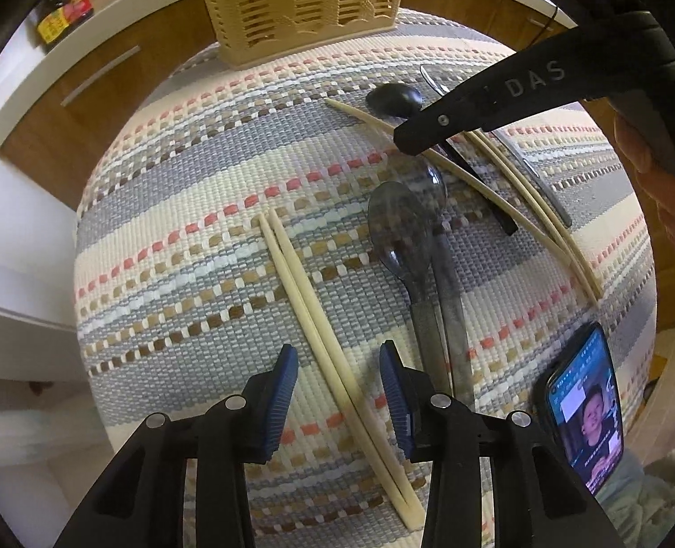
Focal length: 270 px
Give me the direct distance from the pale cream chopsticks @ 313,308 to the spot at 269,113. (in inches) 5 inches
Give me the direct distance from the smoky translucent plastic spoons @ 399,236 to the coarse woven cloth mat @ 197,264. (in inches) 4 inches
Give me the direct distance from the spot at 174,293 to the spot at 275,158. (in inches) 4 inches
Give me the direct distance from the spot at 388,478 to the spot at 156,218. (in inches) 8 inches
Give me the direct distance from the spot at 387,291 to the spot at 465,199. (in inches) 3 inches
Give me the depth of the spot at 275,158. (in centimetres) 15 centimetres
